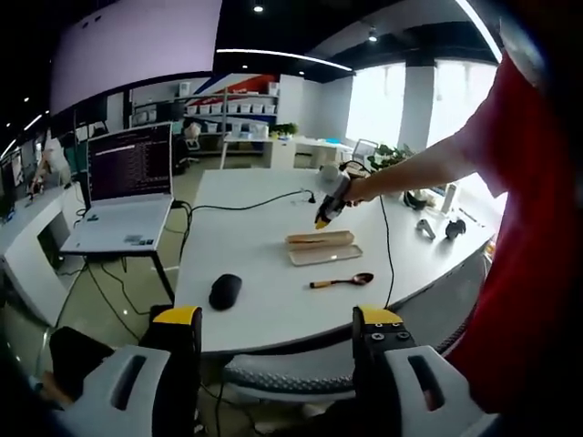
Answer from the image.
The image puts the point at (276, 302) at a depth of 41.0 centimetres.
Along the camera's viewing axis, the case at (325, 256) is 56.8 centimetres out.
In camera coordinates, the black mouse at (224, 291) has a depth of 38.3 centimetres.
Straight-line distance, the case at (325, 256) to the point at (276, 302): 22.6 centimetres.
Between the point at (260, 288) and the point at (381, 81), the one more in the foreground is the point at (260, 288).
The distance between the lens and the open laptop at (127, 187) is 47.0 centimetres.
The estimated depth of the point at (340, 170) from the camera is 43.9 centimetres.
